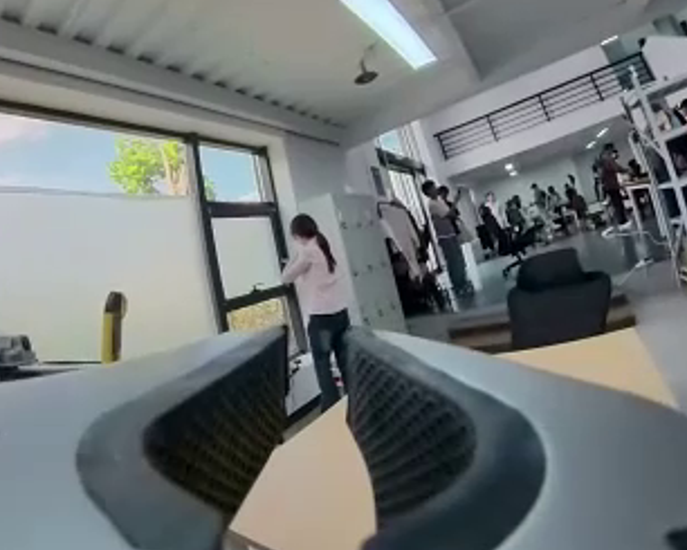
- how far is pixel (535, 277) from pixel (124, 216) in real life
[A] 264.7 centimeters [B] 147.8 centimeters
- [A]
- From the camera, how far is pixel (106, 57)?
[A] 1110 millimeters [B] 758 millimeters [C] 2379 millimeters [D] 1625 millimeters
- [D]
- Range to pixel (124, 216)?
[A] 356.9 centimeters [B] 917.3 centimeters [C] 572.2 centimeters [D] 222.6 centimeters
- [D]
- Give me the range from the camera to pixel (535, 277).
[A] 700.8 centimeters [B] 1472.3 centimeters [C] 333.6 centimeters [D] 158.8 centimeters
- [D]
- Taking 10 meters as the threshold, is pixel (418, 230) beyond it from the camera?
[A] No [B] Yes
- [A]
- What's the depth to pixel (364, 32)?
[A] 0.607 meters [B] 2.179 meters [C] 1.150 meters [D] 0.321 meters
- [B]
